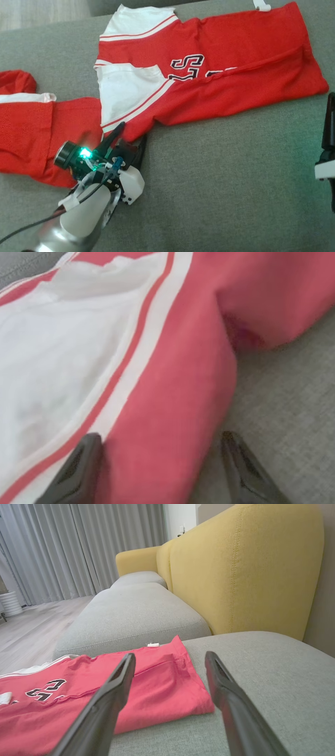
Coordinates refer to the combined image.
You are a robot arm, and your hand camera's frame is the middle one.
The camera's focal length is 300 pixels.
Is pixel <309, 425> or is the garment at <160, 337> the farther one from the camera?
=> The garment at <160, 337> is further away.
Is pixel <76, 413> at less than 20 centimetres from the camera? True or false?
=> True
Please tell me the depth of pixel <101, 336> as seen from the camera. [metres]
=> It's about 0.131 metres away.
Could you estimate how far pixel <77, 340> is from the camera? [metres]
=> The depth is 0.134 metres.
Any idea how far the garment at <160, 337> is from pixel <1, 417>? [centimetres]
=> Looks like 7.2 centimetres.
